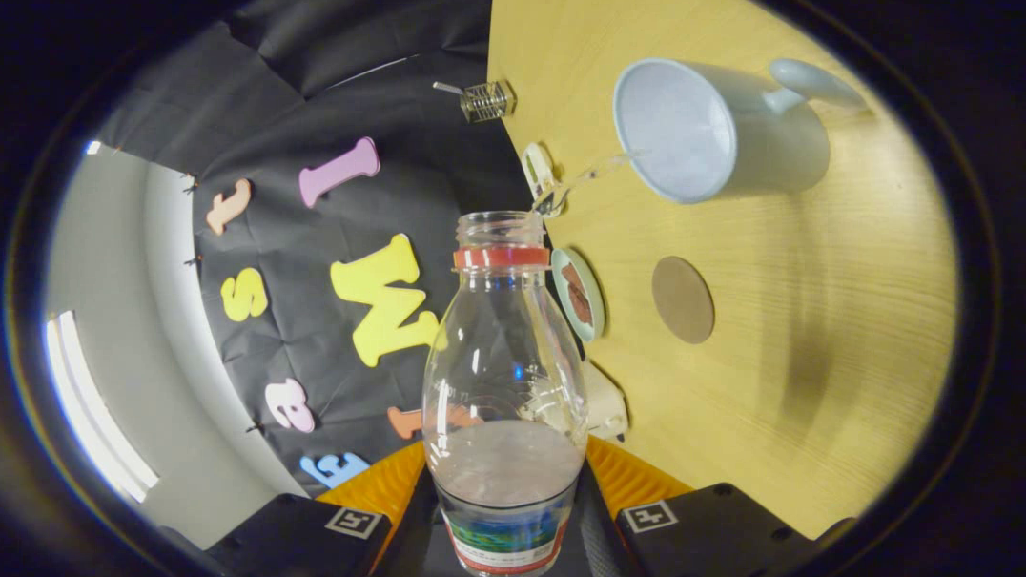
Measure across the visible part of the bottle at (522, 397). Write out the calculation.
Physical size: about 5.2 cm
Opposite edges: (423, 397), (584, 397)
Apparent size = 584 - 423 = 161 px
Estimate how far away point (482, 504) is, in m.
0.089
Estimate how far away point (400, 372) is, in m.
0.856
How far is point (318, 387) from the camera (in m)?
0.896
